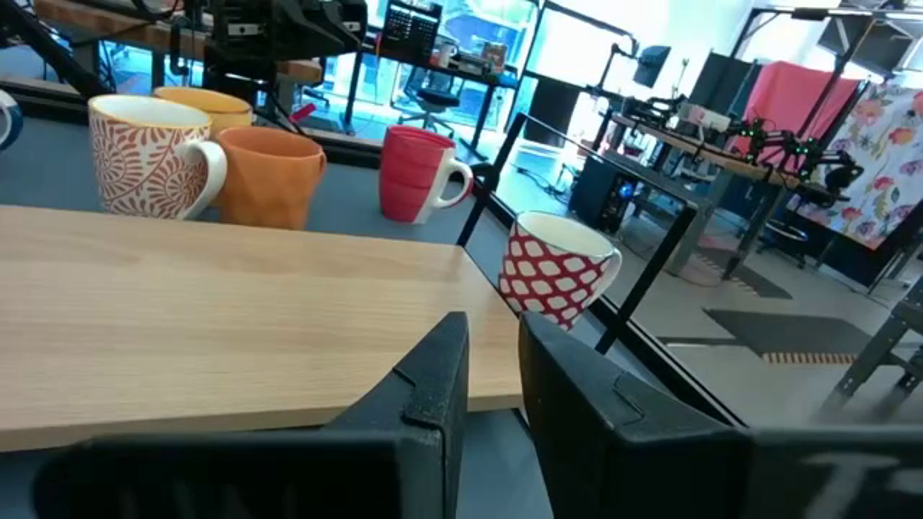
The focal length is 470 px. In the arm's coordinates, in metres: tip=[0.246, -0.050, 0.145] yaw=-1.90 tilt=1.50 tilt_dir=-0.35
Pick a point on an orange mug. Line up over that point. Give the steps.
Orange mug: pixel (277, 160)
Going straight down, the gripper lands: below the image
Offset right in the image ≈ -0.142 m
Offset up in the image ≈ 0.282 m
Image right, in the arm's axes = (cos(yaw), sin(yaw)) = (cos(-1.90), sin(-1.90)) = (-0.323, -0.946)
Image up, in the arm's axes = (-sin(yaw), cos(yaw)) = (0.946, -0.323)
Move = offset right × image right + offset up × image up = -0.142 × (-0.323, -0.946) + 0.282 × (0.946, -0.323) = (0.313, 0.043) m
New position = tip + move = (0.246, -0.050) + (0.313, 0.043) = (0.559, -0.007) m
Length of the move = √(0.313² + 0.043²) = 0.316 m
Lined up already (within 0.02 m)? 0.316 ≥ 0.02, so no
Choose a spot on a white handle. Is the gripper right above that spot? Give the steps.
White handle: pixel (217, 160)
Going straight down, the gripper lands: below the image
Offset right in the image ≈ -0.182 m
Offset up in the image ≈ 0.266 m
Image right, in the arm's axes = (cos(yaw), sin(yaw)) = (cos(-1.90), sin(-1.90)) = (-0.323, -0.946)
Image up, in the arm's axes = (-sin(yaw), cos(yaw)) = (0.946, -0.323)
Move = offset right × image right + offset up × image up = -0.182 × (-0.323, -0.946) + 0.266 × (0.946, -0.323) = (0.310, 0.086) m
New position = tip + move = (0.246, -0.050) + (0.310, 0.086) = (0.556, 0.036) m
Length of the move = √(0.310² + 0.086²) = 0.322 m
Lined up (within 0.02 m)? 0.322 ≥ 0.02, so no
